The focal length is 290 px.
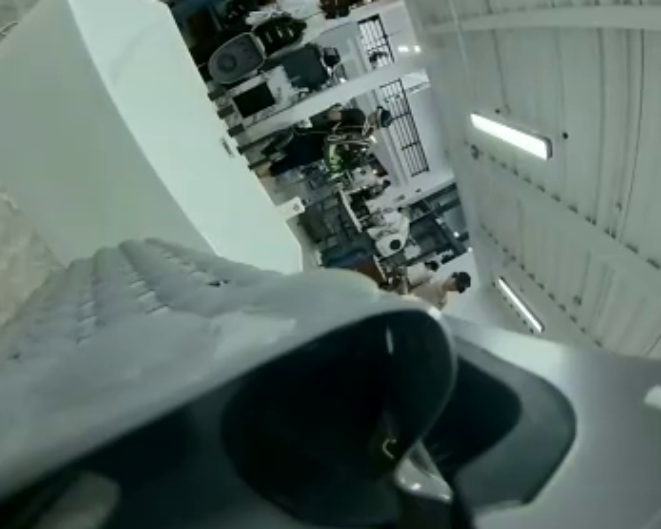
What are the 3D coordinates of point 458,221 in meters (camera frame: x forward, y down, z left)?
(5.151, -0.747, -2.436)

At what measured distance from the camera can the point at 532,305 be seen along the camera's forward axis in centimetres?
379.0

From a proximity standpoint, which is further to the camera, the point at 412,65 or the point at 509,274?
the point at 509,274

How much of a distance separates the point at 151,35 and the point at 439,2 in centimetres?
324.3

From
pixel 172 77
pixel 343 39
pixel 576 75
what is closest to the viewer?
pixel 172 77

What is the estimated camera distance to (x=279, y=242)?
4.896ft

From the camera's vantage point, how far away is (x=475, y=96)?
8.721 ft

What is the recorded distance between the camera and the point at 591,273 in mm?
2332

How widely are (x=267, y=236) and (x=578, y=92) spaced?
7.778ft

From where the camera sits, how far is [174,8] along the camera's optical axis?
1902 mm

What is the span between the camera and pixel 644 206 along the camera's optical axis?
132.4cm

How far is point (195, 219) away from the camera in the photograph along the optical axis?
85.2cm

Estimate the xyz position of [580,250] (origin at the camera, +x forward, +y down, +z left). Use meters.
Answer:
(2.350, 0.014, -2.552)

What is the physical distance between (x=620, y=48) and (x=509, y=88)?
132.4 cm

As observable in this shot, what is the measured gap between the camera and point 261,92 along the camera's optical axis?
8.956 ft

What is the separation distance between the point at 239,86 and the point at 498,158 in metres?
3.210

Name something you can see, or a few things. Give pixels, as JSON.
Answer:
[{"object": "mat", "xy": [111, 322]}]

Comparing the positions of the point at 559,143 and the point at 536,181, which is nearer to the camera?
the point at 559,143
